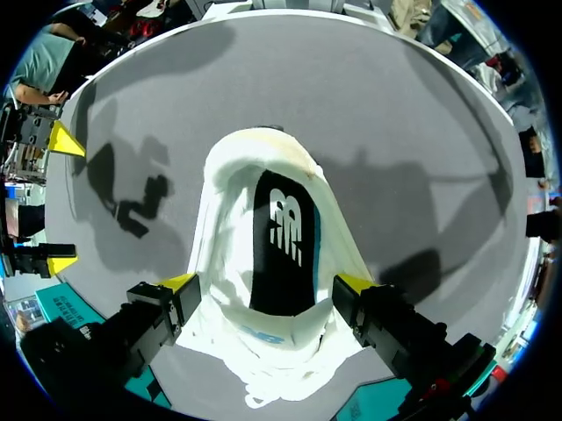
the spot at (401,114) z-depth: 17 cm
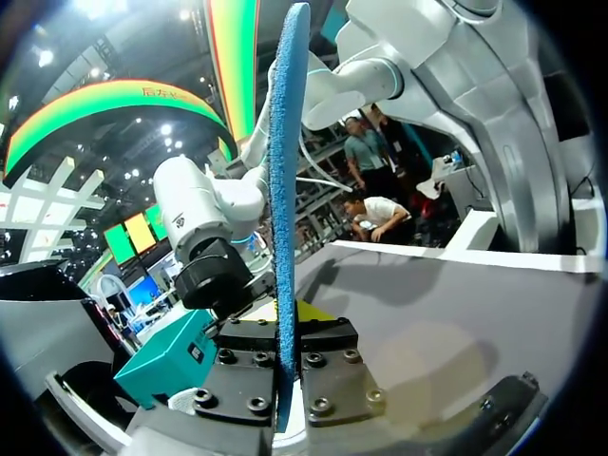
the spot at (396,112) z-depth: 45 cm
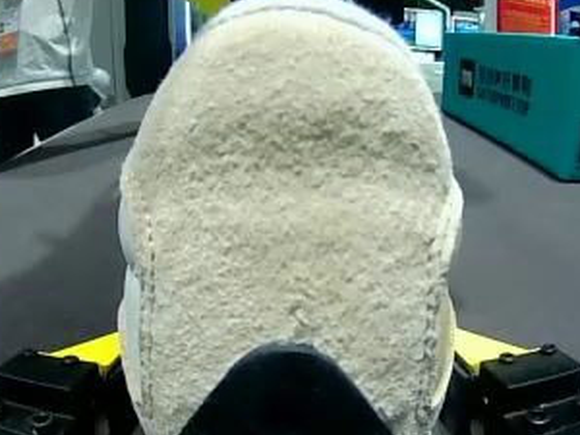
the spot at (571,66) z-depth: 30 cm
